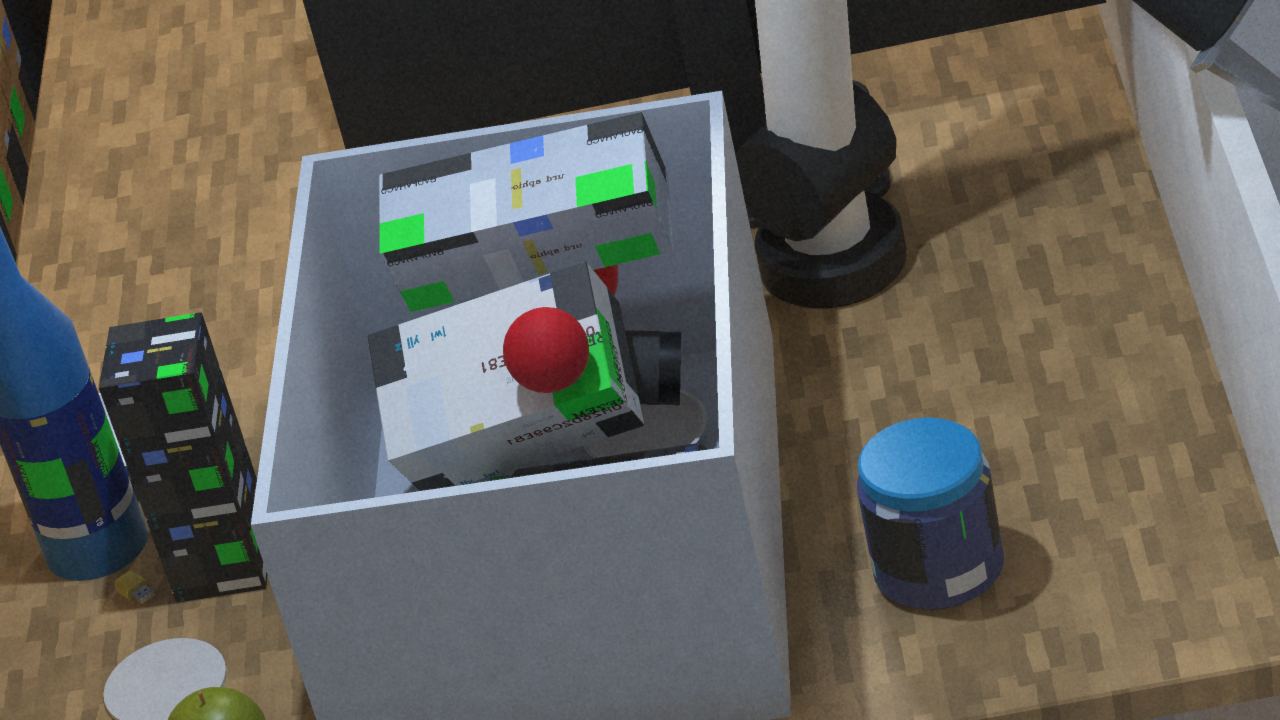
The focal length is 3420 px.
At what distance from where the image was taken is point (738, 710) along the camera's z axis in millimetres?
2189

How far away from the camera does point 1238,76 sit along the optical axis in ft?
6.848

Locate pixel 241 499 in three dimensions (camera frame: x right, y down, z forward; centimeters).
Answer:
(-27.5, 9.6, 235.6)

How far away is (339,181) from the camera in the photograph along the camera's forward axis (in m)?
2.413

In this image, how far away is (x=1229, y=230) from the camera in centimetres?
216.5

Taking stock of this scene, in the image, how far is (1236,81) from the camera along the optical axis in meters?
2.092

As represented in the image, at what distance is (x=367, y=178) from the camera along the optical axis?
2411 millimetres

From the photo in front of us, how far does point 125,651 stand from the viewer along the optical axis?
2365 millimetres

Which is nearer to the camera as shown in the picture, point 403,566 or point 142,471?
point 403,566

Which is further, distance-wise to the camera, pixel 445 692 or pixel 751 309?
pixel 751 309

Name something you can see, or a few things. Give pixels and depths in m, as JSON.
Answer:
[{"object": "ball", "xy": [546, 350], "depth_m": 2.223}]

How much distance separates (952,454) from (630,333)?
0.281m

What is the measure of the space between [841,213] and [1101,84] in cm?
30.6

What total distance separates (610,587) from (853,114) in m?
0.499

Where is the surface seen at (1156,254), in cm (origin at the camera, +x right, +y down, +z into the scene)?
(37.8, -7.7, 250.2)

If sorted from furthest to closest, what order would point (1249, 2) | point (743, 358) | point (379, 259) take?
point (379, 259) → point (743, 358) → point (1249, 2)

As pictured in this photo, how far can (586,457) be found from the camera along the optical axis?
7.987 feet

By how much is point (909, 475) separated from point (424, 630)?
0.327m
